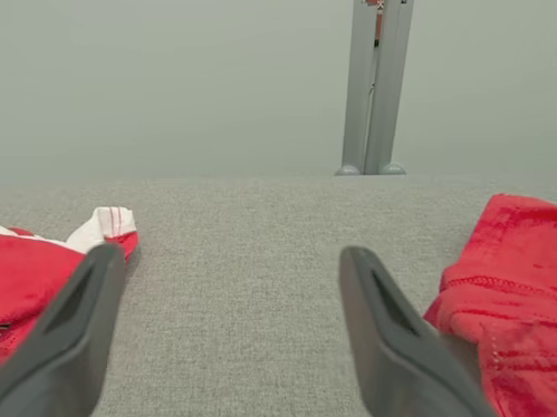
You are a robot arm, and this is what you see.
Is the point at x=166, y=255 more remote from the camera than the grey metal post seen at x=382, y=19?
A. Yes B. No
B.

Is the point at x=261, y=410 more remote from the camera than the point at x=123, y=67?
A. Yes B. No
B.

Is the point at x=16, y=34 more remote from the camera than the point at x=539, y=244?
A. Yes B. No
A.

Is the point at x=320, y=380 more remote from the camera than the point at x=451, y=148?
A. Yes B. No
B.

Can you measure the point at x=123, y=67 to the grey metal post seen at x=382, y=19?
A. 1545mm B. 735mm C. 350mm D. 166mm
C.

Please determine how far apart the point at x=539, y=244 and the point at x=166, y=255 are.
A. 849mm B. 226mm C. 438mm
B.

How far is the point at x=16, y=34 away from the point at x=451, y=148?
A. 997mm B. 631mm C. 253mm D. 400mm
B.

